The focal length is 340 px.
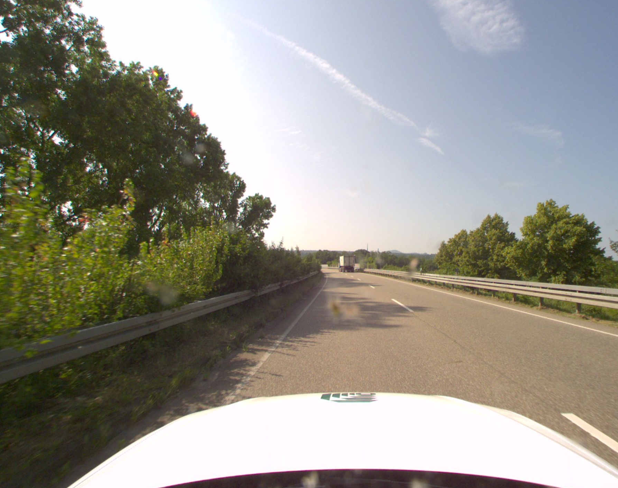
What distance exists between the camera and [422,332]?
7195 millimetres

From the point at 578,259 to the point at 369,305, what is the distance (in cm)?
2375

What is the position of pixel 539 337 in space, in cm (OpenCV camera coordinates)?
(497, 191, 631)

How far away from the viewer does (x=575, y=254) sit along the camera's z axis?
2447 cm

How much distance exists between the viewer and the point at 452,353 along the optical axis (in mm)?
5368

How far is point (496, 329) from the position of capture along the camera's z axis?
23.8 ft

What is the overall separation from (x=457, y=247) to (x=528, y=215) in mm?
27703

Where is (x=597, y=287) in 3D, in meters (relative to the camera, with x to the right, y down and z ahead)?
(8.77, 1.24, 8.82)

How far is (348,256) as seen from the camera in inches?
2843

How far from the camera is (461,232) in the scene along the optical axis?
55.6 meters

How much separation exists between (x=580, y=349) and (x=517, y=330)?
1.97 m

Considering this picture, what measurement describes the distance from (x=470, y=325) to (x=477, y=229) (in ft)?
131

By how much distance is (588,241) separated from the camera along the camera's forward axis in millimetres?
23768

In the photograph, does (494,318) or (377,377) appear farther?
(494,318)

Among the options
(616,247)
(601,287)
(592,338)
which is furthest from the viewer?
(616,247)

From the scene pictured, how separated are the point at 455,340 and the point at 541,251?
89.5 feet

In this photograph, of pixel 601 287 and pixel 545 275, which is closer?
pixel 601 287

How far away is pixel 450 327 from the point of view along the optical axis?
762 cm

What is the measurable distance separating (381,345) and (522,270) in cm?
2811

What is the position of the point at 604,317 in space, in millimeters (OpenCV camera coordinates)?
(9017, 2148, 8770)

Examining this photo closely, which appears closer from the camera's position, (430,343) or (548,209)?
(430,343)

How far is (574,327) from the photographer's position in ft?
23.6

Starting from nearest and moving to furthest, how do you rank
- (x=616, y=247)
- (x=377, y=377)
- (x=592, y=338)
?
(x=377, y=377) → (x=592, y=338) → (x=616, y=247)
